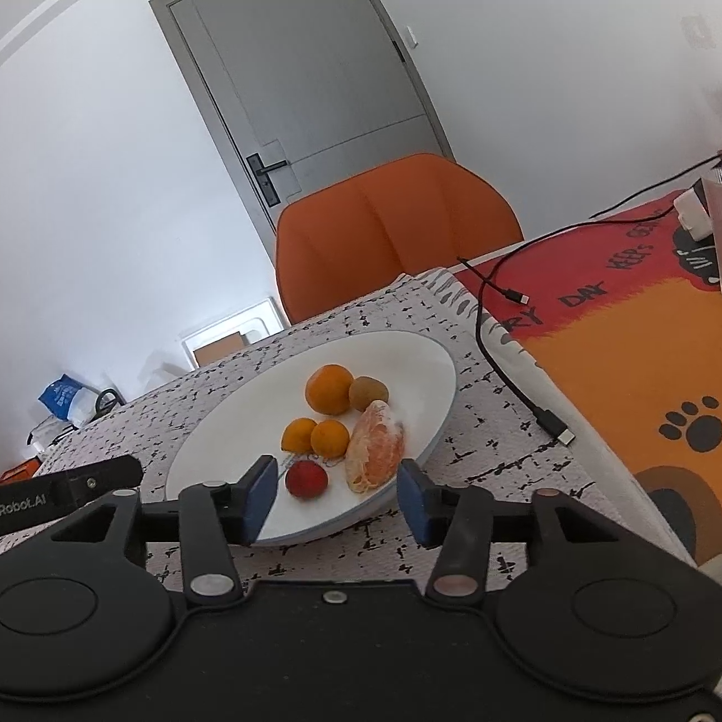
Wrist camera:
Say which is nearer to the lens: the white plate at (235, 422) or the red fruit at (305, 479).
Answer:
The red fruit.
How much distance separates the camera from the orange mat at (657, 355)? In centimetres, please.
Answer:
Approximately 21.9 centimetres.
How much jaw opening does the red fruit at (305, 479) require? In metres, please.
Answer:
Approximately 0.025 metres.
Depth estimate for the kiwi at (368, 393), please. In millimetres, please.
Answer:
Approximately 283 millimetres.
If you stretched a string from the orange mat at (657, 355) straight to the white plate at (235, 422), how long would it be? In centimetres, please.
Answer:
Approximately 32.0 centimetres.
